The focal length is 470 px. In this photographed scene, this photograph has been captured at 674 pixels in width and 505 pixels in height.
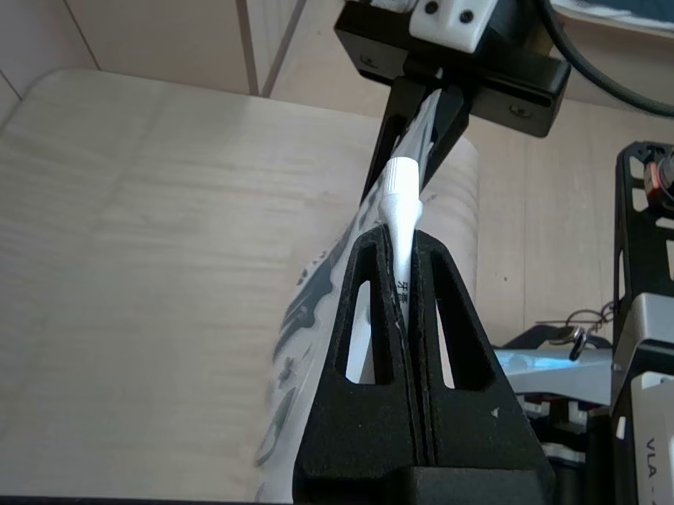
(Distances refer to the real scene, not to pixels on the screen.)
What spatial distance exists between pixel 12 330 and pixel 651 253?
1.924ft

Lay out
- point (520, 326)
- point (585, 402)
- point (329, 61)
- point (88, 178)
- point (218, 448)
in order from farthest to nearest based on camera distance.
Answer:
point (329, 61) → point (520, 326) → point (585, 402) → point (88, 178) → point (218, 448)

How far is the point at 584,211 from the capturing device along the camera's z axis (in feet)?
4.11

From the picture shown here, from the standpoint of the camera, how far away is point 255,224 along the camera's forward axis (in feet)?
1.05

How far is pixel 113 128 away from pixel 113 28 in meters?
0.07

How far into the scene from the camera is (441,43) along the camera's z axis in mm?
211

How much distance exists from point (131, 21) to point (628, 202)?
0.54m

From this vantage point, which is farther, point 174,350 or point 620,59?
point 620,59

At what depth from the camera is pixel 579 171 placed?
1.31 m

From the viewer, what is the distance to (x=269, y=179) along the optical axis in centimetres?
33.8

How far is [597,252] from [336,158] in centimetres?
110.4

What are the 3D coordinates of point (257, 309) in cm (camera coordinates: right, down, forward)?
(-4.9, 3.5, 29.1)

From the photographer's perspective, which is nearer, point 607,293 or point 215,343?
point 215,343

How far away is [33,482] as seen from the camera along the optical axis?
0.24 metres

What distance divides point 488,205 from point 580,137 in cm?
41.8

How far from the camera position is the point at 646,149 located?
57.4cm

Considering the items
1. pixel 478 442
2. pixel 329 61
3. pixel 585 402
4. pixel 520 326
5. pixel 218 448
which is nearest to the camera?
pixel 478 442

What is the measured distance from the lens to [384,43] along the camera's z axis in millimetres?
223

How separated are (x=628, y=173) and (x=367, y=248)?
568mm

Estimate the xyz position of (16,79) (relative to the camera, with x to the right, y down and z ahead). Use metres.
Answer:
(-0.240, -0.130, 0.357)

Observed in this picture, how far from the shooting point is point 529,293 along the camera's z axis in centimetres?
113.1

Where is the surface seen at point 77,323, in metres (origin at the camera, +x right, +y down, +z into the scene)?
(-0.155, 0.043, 0.282)

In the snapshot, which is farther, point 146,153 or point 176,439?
point 146,153
